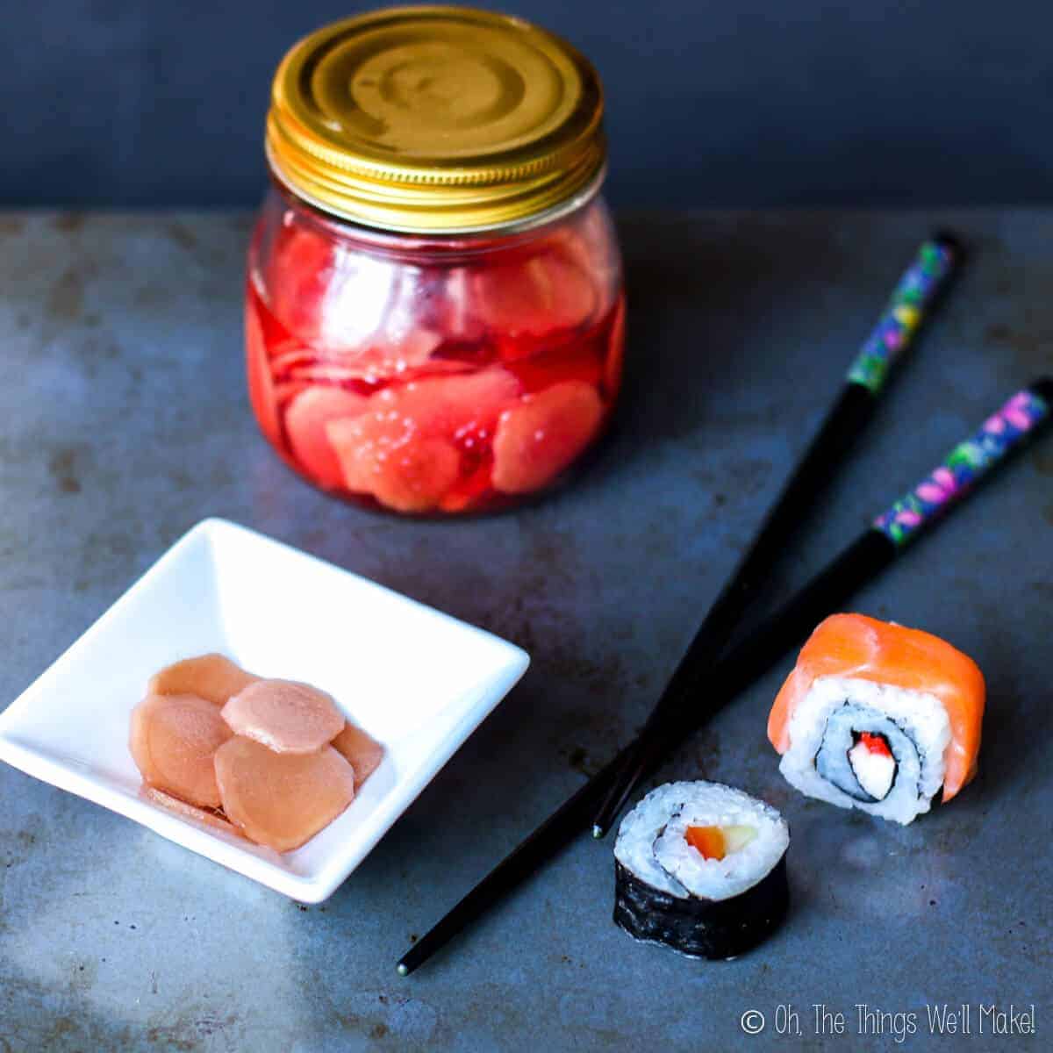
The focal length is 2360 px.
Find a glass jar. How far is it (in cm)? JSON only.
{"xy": [435, 264], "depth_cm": 52.1}
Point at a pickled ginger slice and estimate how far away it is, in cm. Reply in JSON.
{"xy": [281, 791], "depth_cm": 47.4}
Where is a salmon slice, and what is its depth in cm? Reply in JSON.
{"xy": [891, 669], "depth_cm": 47.7}
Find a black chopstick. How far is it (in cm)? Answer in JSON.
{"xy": [799, 489], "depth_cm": 56.9}
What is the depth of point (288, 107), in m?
0.526
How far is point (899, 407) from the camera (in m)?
0.610
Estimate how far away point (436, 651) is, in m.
0.500
